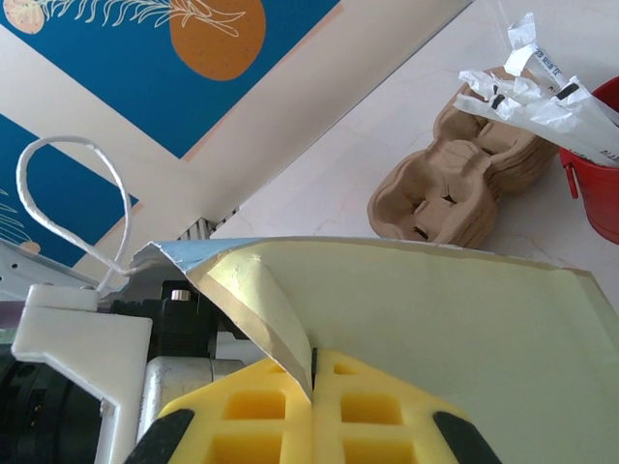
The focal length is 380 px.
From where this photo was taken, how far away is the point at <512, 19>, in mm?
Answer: About 559 mm from the camera.
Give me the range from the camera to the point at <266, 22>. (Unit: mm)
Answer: 640 mm or so.
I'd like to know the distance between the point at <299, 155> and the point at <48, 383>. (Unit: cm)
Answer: It's about 63.8 cm.
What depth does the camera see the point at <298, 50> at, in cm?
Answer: Somewhere near 68.5 cm.
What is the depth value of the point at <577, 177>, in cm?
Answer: It's roughly 29.6 cm from the lens.
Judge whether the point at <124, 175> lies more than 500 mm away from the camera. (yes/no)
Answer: yes
